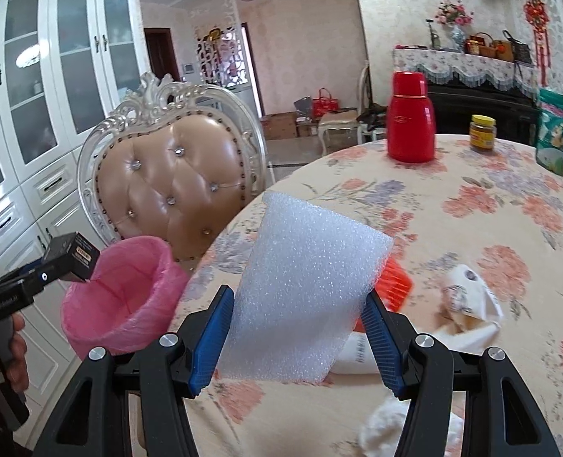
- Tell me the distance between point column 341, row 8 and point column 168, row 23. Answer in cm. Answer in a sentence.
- Measured point to point, point column 341, row 8 and point column 168, row 23 are 243cm apart.
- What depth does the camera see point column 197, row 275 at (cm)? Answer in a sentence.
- From the lens, point column 197, row 275 is about 38cm away.
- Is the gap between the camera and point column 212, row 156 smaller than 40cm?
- no
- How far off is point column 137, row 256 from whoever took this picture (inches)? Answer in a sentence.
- From the viewpoint of this photo, point column 137, row 256 is 18in away.
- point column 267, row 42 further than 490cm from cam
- no
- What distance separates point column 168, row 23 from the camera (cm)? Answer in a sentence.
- Seen from the camera, point column 168, row 23 lies at a depth of 226cm.
